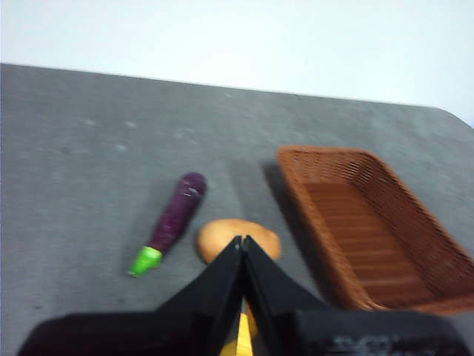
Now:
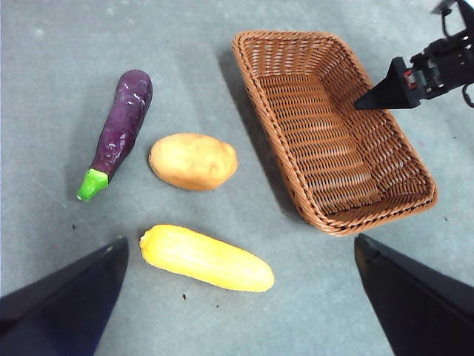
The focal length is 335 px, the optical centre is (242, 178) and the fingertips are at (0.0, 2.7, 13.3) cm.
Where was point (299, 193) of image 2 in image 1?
[344, 279]
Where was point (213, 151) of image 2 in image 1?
[258, 234]
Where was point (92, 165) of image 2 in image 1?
[147, 243]
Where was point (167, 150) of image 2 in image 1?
[216, 229]
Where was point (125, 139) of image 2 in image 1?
[180, 223]
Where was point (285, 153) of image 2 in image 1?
[329, 240]
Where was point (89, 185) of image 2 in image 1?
[143, 262]
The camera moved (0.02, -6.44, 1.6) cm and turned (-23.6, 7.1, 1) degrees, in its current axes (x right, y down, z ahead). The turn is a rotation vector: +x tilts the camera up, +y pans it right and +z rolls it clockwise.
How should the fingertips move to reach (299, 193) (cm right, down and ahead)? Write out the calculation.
In image 1: (344, 279)
Lens distortion: small
Without the rotation = (344, 279) rotated by (23.6, -7.1, -1) degrees = (297, 136)
Parallax in y = 136 - 193 = -57 px
Pixels from centre = 136 - 178 = -42 px
Depth = (focal length · move down - pixels from centre · move ahead) / parallax = (335 · (-6.44) - (-42) · 1.6) / (-57) = (-2157.4 - (-67.2)) / (-57) = -2090.2 / (-57) = 36.7 cm
Right of the camera = (x - centre x) · depth / focal length = (299 - 242) · 36.7 / 335 = 6.2 cm
Down from the camera = (y - centre y) · depth / focal length = (193 - 178) · 36.7 / 335 = 1.6 cm
Offset = (right, down, depth) - fingertips = (6.2, 1.6, 36.7) - (0.0, 2.7, 13.3) = (6.2, -1.1, 23.4) cm
Between the fingers? no
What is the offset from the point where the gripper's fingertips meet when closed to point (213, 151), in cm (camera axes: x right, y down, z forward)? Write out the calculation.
In image 1: (258, 234)
Lens distortion: small
Without the rotation = (258, 234) rotated by (23.6, -7.1, -1) degrees = (215, 94)
Parallax in y = 94 - 151 = -57 px
Pixels from centre = 94 - 178 = -84 px
Depth = (focal length · move down - pixels from centre · move ahead) / parallax = (335 · (-6.44) - (-84) · 1.6) / (-57) = (-2157.4 - (-134.4)) / (-57) = -2023 / (-57) = 35.5 cm
Right of the camera = (x - centre x) · depth / focal length = (213 - 242) · 35.5 / 335 = -3.1 cm
Down from the camera = (y - centre y) · depth / focal length = (151 - 178) · 35.5 / 335 = -2.9 cm
Offset = (right, down, depth) - fingertips = (-3.1, -2.9, 35.5) - (0.0, 2.7, 13.3) = (-3.1, -5.6, 22.2) cm
Between the fingers? no
